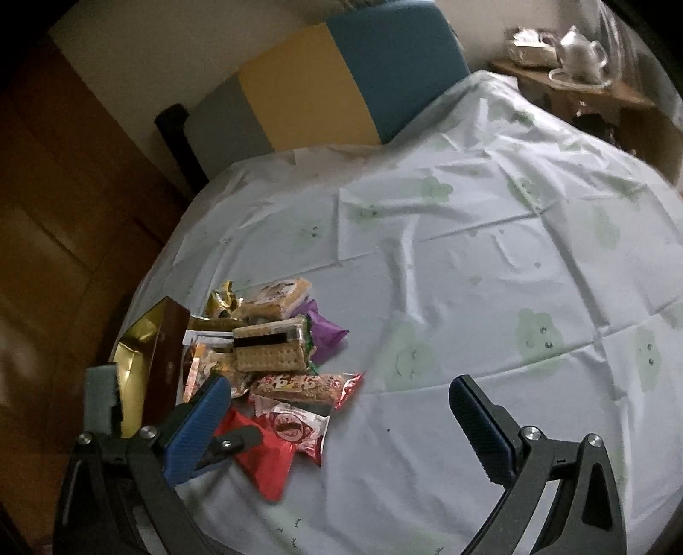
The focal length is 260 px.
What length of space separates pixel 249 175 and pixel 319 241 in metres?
0.619

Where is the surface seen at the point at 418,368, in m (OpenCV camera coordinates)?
(0.069, 0.061, 0.215)

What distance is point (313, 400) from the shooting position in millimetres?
218

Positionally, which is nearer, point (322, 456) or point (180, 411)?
point (180, 411)

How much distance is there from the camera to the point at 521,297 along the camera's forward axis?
202 mm

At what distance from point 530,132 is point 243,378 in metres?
0.661

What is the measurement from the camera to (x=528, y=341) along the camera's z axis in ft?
0.589

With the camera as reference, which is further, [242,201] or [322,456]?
[242,201]

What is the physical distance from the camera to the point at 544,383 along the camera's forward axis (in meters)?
0.155

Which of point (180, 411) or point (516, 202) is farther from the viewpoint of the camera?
point (516, 202)

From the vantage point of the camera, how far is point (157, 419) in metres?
0.268

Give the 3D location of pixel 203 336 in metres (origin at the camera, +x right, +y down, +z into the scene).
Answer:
(-0.178, 0.051, 0.312)

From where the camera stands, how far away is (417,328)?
0.236 m

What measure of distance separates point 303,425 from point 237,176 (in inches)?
35.51

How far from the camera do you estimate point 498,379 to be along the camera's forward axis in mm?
177

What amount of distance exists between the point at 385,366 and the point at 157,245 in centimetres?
145.8

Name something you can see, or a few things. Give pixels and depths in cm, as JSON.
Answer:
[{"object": "purple packet", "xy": [322, 333], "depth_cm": 24.5}, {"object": "long bar", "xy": [307, 384], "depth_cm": 22.4}, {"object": "red packet", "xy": [260, 457], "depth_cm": 19.6}]

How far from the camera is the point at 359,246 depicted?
0.327m
